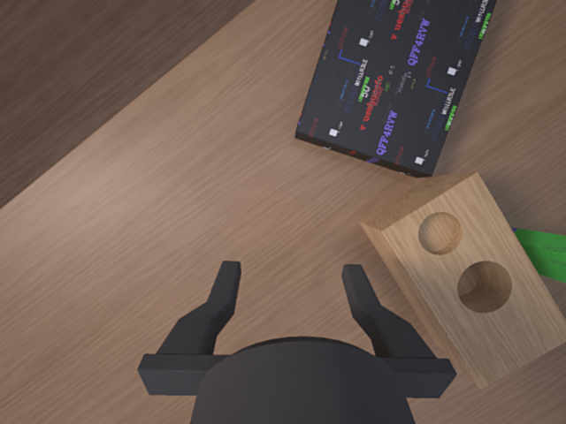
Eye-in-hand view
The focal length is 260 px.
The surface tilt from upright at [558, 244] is 0 degrees.
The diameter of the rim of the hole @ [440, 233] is 0.026 m.
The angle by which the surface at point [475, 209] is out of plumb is 90 degrees.
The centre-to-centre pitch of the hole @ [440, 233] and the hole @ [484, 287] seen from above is 0.042 m.
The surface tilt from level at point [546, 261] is 90 degrees.
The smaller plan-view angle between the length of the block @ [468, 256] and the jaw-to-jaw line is 55 degrees.
